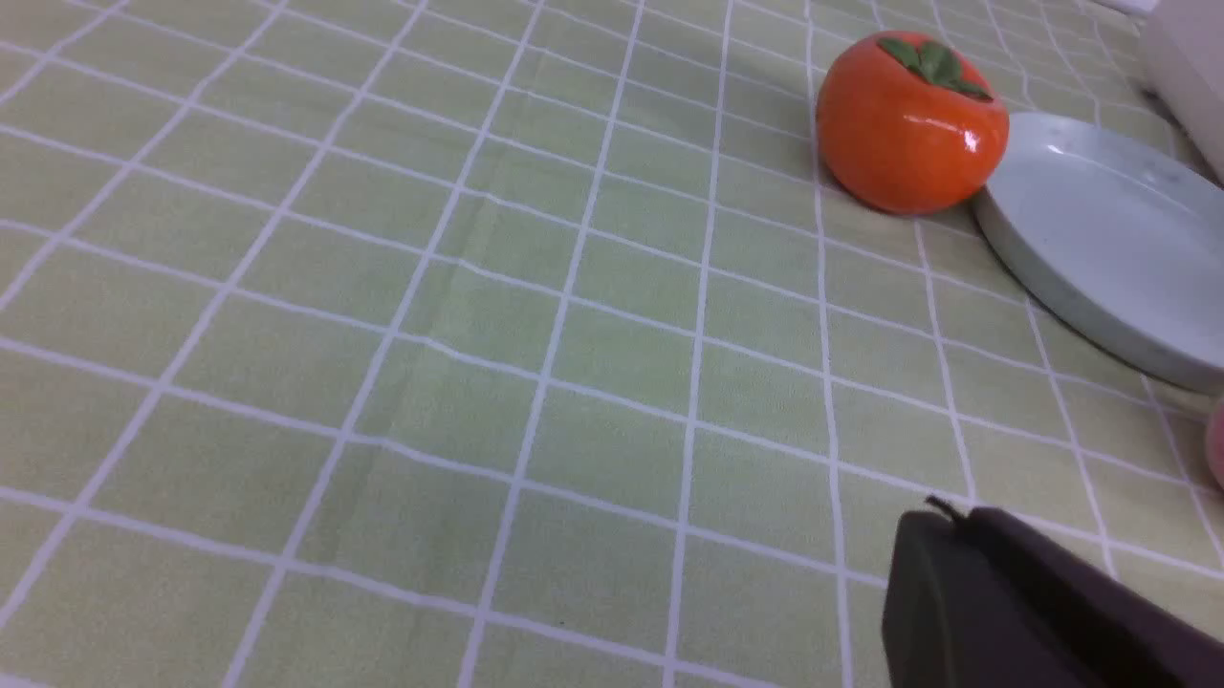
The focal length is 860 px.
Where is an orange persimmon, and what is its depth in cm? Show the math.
Pixel: (910, 119)
Edge pixels: (831, 65), (980, 184)
Apparent size = √((980 - 831)² + (184 - 65)²) = 191 px
True size ≈ 7.9 cm
Depth = focal length · true size / apparent size = 860 · 7.9 / 191 = 35.6 cm
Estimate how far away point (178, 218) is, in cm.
25.4
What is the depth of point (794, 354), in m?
0.297
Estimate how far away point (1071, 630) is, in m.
0.088
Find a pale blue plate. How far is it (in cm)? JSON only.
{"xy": [1110, 238], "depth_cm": 41.3}
